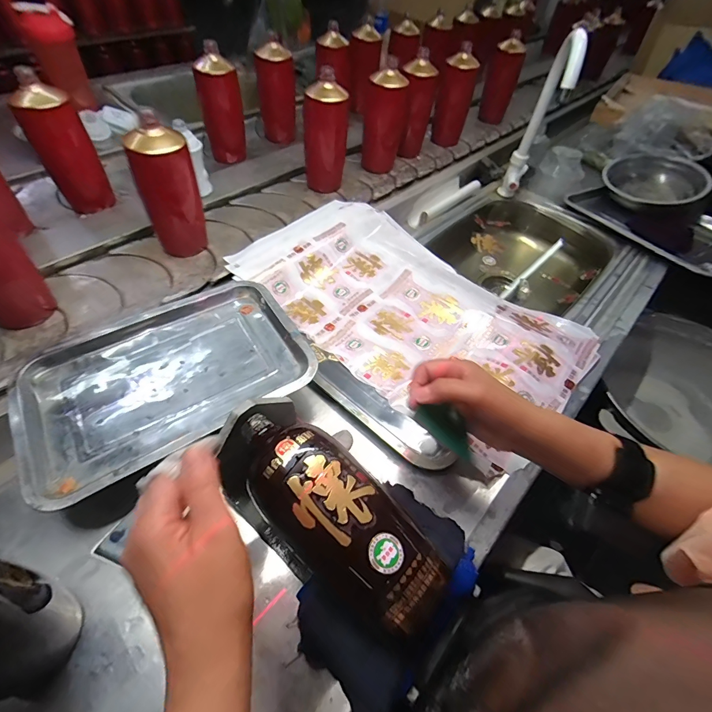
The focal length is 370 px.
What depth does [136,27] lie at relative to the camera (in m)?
1.41

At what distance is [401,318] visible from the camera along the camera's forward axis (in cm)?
60.2

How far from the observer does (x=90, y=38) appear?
1.37 m

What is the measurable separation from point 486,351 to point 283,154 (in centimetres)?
62.3

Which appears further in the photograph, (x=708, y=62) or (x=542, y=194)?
(x=708, y=62)

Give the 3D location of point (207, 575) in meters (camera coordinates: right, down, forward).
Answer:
(-0.082, 0.122, 0.208)

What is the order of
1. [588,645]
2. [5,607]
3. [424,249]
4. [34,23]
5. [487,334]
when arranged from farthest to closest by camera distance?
[34,23]
[424,249]
[487,334]
[5,607]
[588,645]

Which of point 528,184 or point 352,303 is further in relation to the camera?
point 528,184

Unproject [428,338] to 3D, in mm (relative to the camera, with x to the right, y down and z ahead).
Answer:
(111, -26, 574)

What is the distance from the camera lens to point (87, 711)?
306 millimetres

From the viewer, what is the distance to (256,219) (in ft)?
2.35

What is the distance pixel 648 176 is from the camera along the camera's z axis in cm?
94.4

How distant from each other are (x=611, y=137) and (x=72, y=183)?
1.23 m

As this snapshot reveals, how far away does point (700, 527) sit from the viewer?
1.004 feet

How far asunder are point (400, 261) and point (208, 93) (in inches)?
20.48

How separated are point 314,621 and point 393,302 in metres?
0.45

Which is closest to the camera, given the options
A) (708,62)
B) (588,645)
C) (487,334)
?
(588,645)

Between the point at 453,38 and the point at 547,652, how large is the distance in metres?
1.33

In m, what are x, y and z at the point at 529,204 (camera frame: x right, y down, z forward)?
(0.416, -0.364, 0.899)

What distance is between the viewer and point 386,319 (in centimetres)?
59.7

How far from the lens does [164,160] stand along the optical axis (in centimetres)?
53.6

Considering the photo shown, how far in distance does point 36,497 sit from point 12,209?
0.51m
